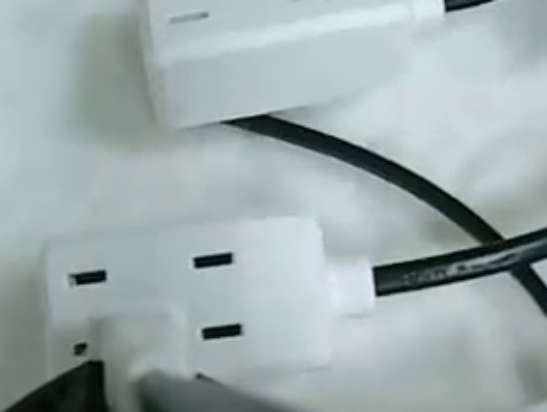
Question: For the log: distance between pixel [474, 196] and pixel [26, 53] in metres? Round it.
Answer: 0.10 m

Question: From the camera's point of view, is pixel [26, 53] more than 0.1 m away?
Answer: yes

Question: How much extra depth does pixel [236, 95] have over pixel [205, 347] in metres? Round it.
Answer: 0.03 m

Question: Which has the larger distance to the camera, pixel [403, 345] or pixel [207, 366]?
Answer: pixel [403, 345]

Question: How far off is pixel [207, 366] from pixel [356, 354] in metres? Round it.
Answer: 0.04 m

Question: Looking at this photo, what's the depth of pixel [356, 354] in metres? Round it.
Answer: 0.17 m

Question: If you stretched a string from pixel [403, 345] straight to pixel [236, 95], how long would it be in metres? Round it.
Answer: 0.06 m

Question: Depth reading at pixel [474, 196] in metres? Round it.
Answer: 0.18 m

